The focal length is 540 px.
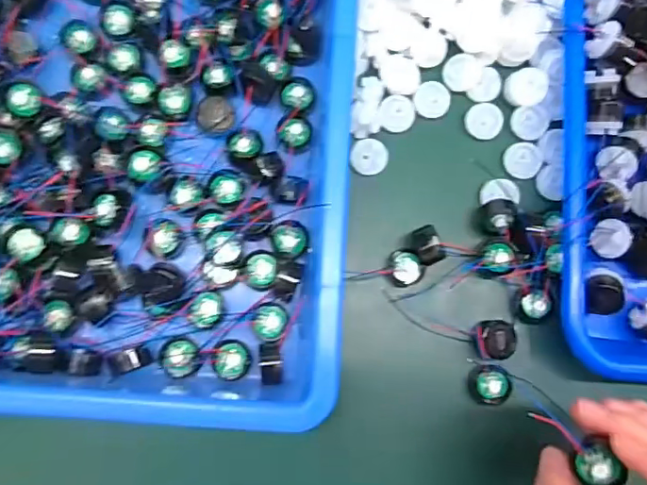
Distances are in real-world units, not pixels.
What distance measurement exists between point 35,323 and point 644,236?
0.326 metres

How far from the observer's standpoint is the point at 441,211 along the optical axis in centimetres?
32.4

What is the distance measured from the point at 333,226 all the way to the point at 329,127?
1.87 inches

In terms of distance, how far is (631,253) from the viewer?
1.004 ft

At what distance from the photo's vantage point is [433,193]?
1.068ft

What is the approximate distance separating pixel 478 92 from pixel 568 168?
0.231 ft

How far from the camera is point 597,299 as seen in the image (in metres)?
0.296

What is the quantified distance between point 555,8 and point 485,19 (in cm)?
4.0

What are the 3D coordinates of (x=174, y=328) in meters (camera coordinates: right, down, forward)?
(-0.078, 0.045, 0.283)

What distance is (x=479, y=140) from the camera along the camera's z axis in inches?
12.78

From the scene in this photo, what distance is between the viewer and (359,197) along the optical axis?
1.056 ft

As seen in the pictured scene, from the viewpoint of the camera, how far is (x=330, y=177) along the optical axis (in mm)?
251

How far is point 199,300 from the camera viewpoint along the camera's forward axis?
11.24 inches

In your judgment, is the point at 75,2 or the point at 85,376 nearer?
the point at 85,376

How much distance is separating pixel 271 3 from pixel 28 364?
0.729 ft

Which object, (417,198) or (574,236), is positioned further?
(417,198)

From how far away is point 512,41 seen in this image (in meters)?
0.320

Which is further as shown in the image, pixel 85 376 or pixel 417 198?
pixel 417 198

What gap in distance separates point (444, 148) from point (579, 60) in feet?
0.288

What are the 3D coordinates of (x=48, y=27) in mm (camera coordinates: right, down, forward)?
(-154, -120, 304)

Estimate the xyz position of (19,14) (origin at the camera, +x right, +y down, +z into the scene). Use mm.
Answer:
(-165, -124, 295)
